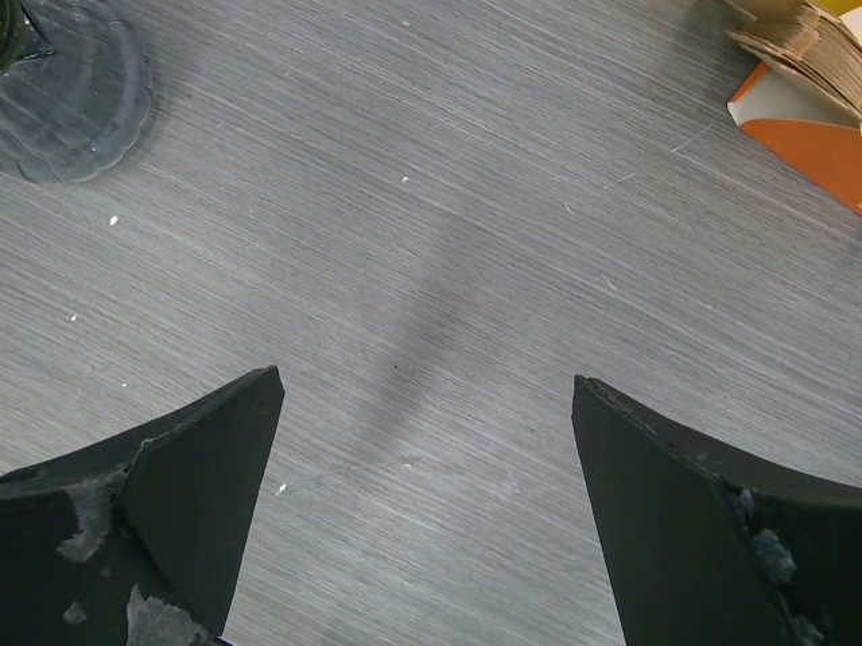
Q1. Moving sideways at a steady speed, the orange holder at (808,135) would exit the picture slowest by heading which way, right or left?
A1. left

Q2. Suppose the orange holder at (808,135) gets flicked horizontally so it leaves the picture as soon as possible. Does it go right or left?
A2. right

